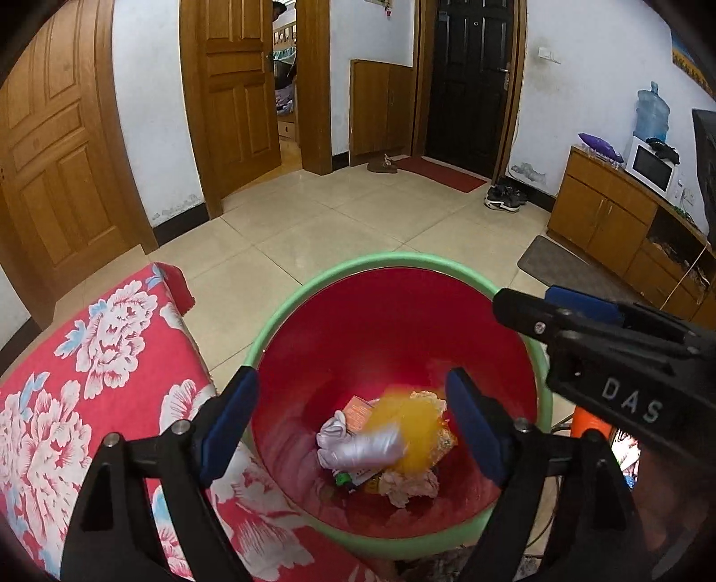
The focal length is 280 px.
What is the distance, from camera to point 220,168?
1.54m

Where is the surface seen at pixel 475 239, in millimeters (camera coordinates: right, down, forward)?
(616, -293, 1286)

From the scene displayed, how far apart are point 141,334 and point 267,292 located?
2.769ft

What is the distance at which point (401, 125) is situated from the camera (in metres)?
2.08

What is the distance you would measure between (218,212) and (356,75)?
4.476 ft

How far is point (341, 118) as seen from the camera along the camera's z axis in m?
1.71

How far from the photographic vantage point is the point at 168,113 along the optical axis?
2.963ft

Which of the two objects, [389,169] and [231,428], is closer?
[231,428]

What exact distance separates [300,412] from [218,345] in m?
0.68

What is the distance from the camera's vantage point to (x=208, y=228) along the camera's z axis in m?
1.38

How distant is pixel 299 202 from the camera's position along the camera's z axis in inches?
61.09

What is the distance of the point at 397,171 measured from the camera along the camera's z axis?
192.8cm

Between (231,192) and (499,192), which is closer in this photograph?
(499,192)

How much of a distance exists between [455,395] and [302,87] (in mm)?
2117

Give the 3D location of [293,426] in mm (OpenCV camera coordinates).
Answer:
(-65, 139, 267)

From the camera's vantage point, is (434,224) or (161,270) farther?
(434,224)

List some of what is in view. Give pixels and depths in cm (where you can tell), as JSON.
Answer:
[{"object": "yellow foam net", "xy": [411, 434]}, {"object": "pale silvery wrapper", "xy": [367, 448]}, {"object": "orange carton", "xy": [358, 410], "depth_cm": 36.0}, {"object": "green-rimmed bin", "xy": [358, 262], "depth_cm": 25.2}]

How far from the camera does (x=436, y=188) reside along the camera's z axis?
1753 mm
